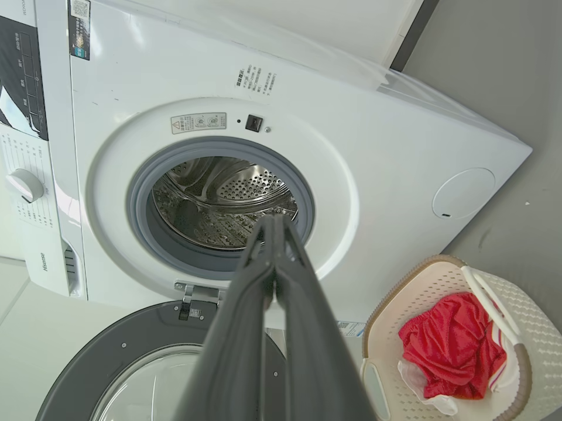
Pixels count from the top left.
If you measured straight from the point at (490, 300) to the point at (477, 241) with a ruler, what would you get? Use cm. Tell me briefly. That's roughly 26 cm.
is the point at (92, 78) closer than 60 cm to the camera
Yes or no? yes
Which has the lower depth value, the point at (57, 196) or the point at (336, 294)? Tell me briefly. The point at (57, 196), it seems.
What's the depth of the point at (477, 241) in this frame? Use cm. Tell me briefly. I'd estimate 58 cm.
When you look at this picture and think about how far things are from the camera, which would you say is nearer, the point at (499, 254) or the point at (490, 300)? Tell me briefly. The point at (490, 300) is nearer.
